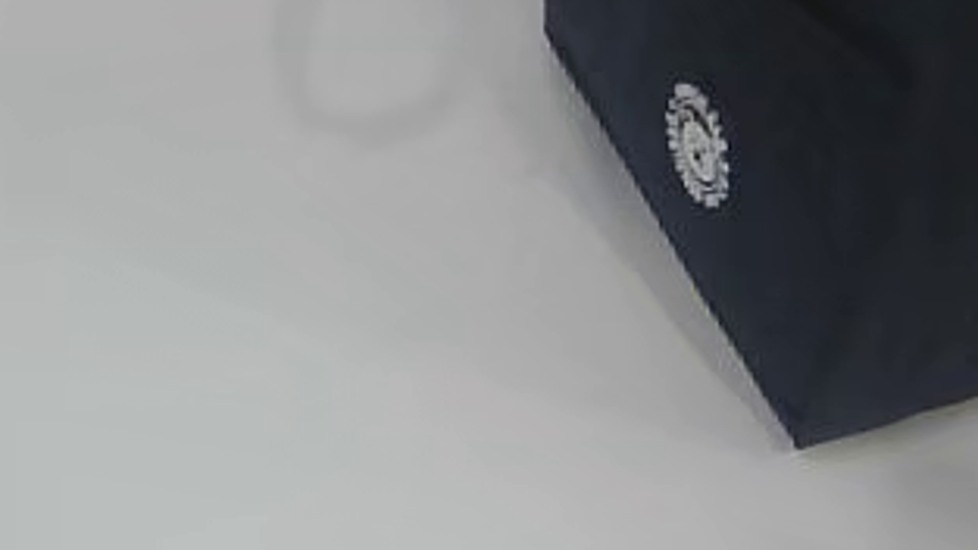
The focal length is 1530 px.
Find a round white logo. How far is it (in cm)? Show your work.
Position in the image: (698, 145)
Edge pixels: (682, 82), (713, 206)
Apparent size = sqrt((713 - 682)^2 + (206 - 82)^2) = 128 px
True size: about 3.5 cm
Depth = focal length * true size / apparent size = 1530 * 3.5 / 128 = 41.8 cm
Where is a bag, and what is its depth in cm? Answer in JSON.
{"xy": [898, 35], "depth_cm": 33.7}
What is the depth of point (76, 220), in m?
0.514
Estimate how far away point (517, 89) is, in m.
0.542
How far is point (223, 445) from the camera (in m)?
0.452
